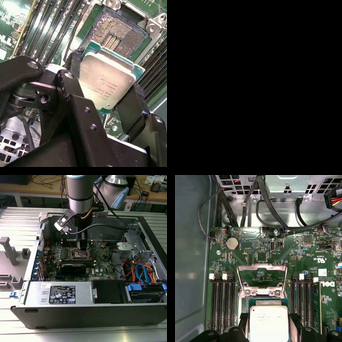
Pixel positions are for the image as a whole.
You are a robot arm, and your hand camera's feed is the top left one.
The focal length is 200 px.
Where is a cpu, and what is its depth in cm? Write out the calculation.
Pixel: (103, 77)
Edges: (80, 65), (126, 92)
Size in pixels = sqrt((126 - 80)^2 + (92 - 65)^2) = 53 px
Real size: about 4.2 cm
Depth = focal length * real size / size in pixels = 200 * 4.2 / 53 = 15.8 cm
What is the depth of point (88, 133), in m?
0.075
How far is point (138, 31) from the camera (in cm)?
19.0
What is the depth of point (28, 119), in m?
0.252
